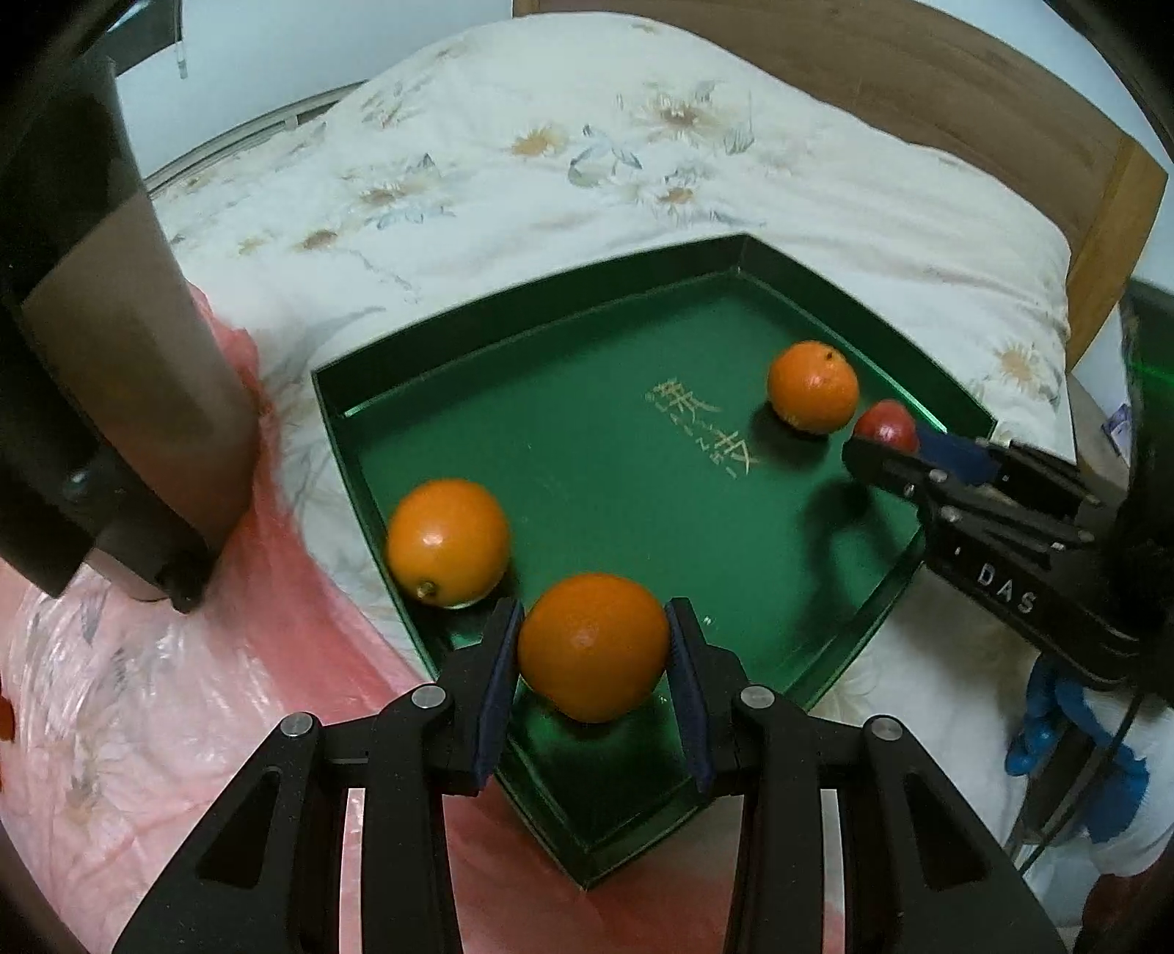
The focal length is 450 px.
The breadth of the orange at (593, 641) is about 3.5 centimeters.
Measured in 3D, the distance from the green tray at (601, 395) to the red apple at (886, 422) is 13.0 centimeters.
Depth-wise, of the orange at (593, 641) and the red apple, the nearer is the orange.
